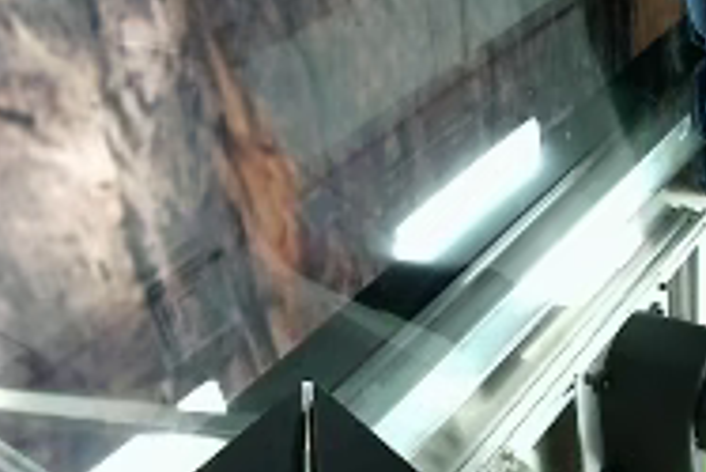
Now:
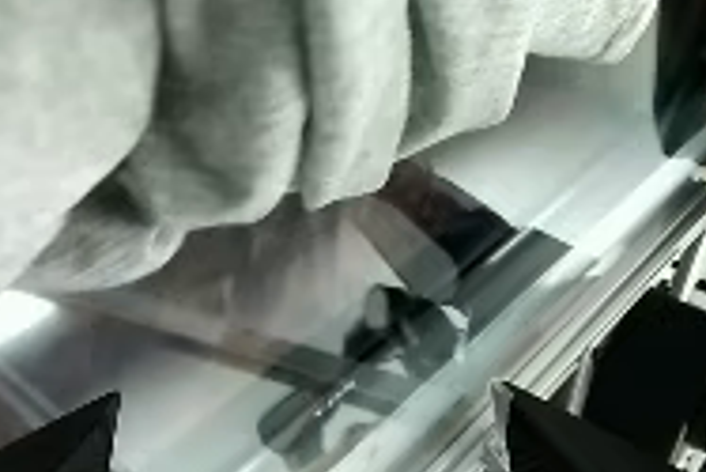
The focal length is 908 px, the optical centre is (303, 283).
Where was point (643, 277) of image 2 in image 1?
[628, 301]
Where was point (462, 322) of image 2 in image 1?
[417, 359]
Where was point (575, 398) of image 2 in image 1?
[587, 426]
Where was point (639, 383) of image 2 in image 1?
[644, 400]
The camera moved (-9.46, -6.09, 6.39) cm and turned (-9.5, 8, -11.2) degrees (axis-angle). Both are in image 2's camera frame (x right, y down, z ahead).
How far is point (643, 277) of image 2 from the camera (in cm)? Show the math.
Same point in image 1: (628, 301)
Lens distortion: small
Corrected for the turn = (628, 301) rotated by (9.5, -8, 11.2) degrees = (498, 201)
Shift in x = 498 − 643 = -145 px
Pixels from centre = 498 − 303 = 195 px
Depth = (focal length × move right − pixels from centre × move ahead) ÷ shift = (908 × (-9.46) − 195 × 6.39) ÷ (-145) = (-8589.68 − 1246.05) ÷ (-145) = -9835.73 ÷ (-145) = 67.8 cm
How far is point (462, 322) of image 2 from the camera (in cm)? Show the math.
Same point in image 1: (417, 359)
Lens distortion: small
Corrected for the turn = (417, 359) rotated by (9.5, -8, 11.2) degrees = (288, 217)
Shift in x = 288 − 462 = -174 px
Pixels from centre = 288 − 303 = -15 px
Depth = (focal length × move right − pixels from centre × move ahead) ÷ shift = (908 × (-9.46) − (-15) × 6.39) ÷ (-174) = (-8589.68 − (-95.85)) ÷ (-174) = -8493.83 ÷ (-174) = 48.8 cm
